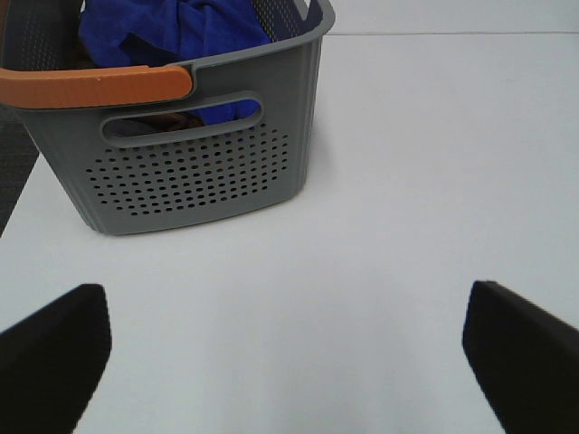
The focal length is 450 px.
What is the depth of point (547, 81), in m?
0.616
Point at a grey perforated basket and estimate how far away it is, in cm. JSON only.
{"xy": [191, 173], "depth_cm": 38.6}
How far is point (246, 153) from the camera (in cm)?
38.7
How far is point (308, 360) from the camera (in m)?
0.362
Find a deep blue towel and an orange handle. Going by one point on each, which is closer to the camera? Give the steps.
Deep blue towel: pixel (181, 29), depth ~ 54.6 cm
Orange handle: pixel (90, 87), depth ~ 29.1 cm
Depths: 29.1 < 54.6
Closer to the camera: orange handle
